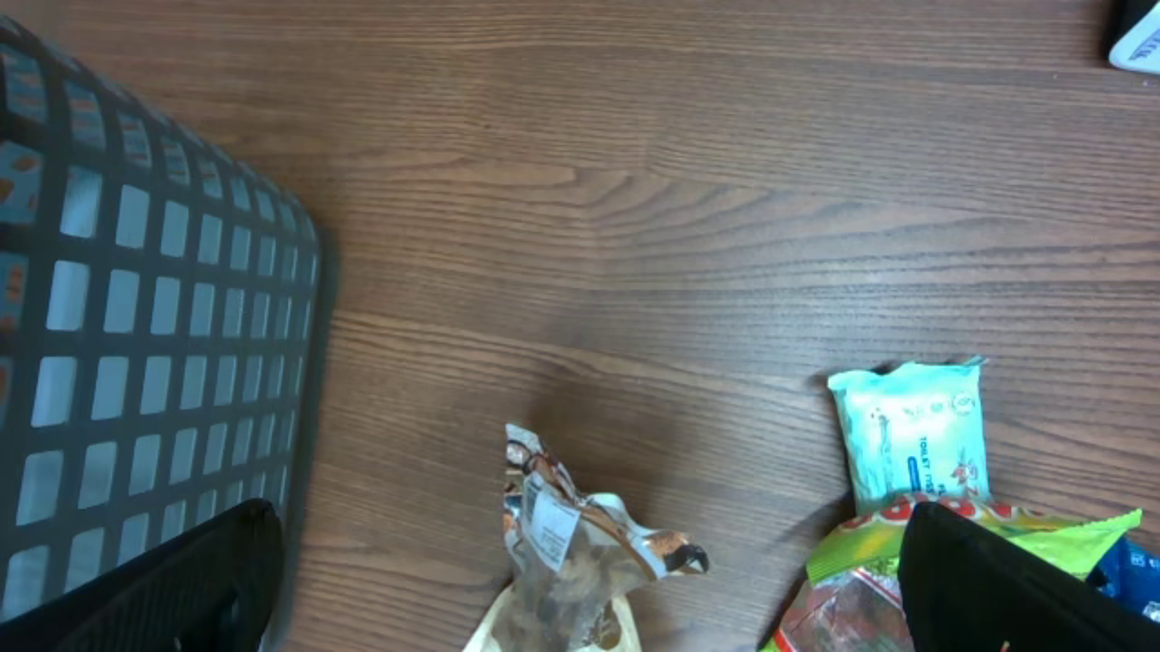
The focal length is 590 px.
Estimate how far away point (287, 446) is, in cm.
37.3
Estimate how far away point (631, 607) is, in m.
0.38
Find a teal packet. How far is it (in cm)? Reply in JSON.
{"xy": [908, 408], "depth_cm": 32.5}
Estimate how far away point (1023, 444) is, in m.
0.34
